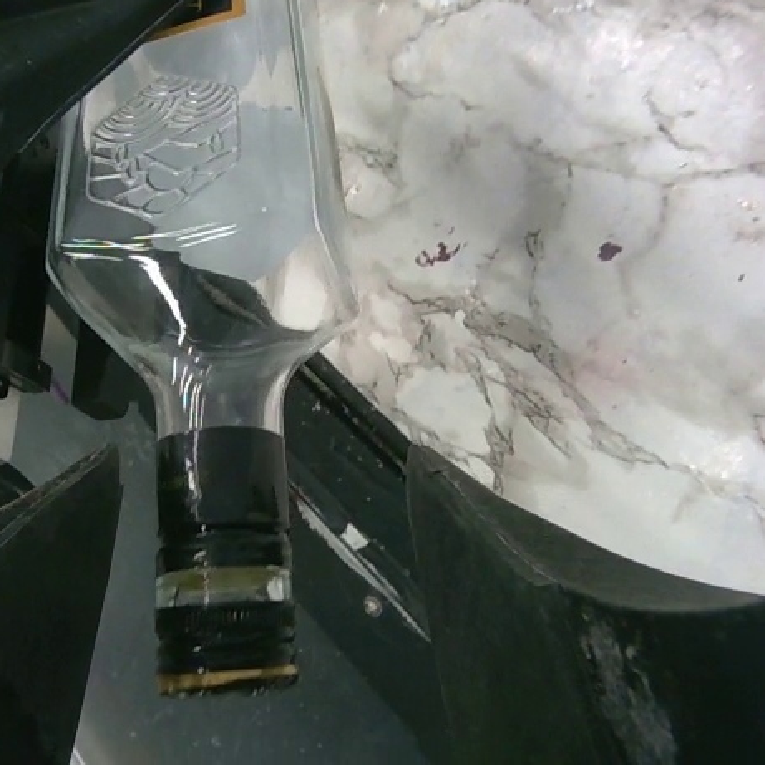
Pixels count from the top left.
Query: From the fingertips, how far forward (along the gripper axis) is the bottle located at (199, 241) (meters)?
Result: 0.027
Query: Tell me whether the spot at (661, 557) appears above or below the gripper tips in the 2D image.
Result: below
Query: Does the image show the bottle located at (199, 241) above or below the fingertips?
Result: above
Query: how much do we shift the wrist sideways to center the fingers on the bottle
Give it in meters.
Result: left 0.012
